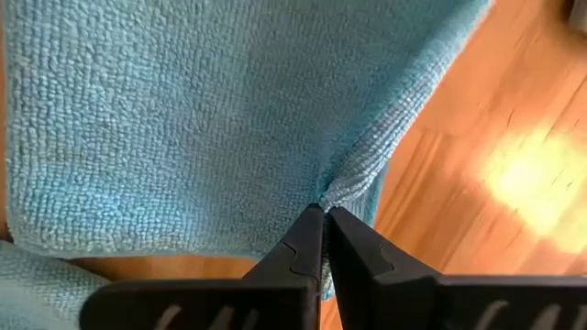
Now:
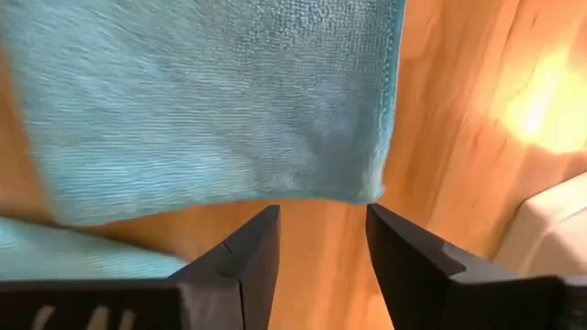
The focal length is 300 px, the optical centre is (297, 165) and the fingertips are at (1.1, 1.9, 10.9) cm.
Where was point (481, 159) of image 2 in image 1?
[492, 243]
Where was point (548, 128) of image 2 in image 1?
[562, 226]
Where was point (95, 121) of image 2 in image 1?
[93, 138]
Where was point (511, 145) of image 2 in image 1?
[524, 235]
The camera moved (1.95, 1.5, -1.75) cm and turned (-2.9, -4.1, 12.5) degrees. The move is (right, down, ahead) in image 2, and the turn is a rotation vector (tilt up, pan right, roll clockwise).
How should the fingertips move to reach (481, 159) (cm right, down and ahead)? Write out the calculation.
In image 1: (492, 243)
Lens distortion: small
Without the rotation = (492, 243) rotated by (2.9, 4.1, -12.5) degrees = (534, 183)
Disparity in x = 534 - 481 = 53 px
Pixels from centre = 534 - 297 = 237 px
Depth = (focal length * move right - pixels from centre * move ahead) / disparity = (300 * 1.95 - 237 * (-1.75)) / 53 = (585 - (-414.75)) / 53 = 999.75 / 53 = 18.9 cm
Right of the camera ≈ 11.8 cm
Down from the camera ≈ -0.4 cm
From the fingertips = (right, down, depth) - fingertips = (11.8, -0.4, 18.9) - (1.1, 1.9, 10.9) = (10.7, -2.3, 8.0) cm
Between the fingers? no
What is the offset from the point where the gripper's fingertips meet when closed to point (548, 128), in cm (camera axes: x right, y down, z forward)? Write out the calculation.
In image 1: (562, 226)
Lens distortion: small
Without the rotation = (562, 226) rotated by (2.9, 4.1, -12.5) degrees = (607, 149)
Disparity in x = 607 - 548 = 59 px
Pixels from centre = 607 - 297 = 310 px
Depth = (focal length * move right - pixels from centre * move ahead) / disparity = (300 * 1.95 - 310 * (-1.75)) / 59 = (585 - (-542.5)) / 59 = 1127.5 / 59 = 19.1 cm
Right of the camera ≈ 16.2 cm
Down from the camera ≈ -2.4 cm
From the fingertips = (right, down, depth) - fingertips = (16.2, -2.4, 19.1) - (1.1, 1.9, 10.9) = (15.1, -4.3, 8.2) cm
Between the fingers? no
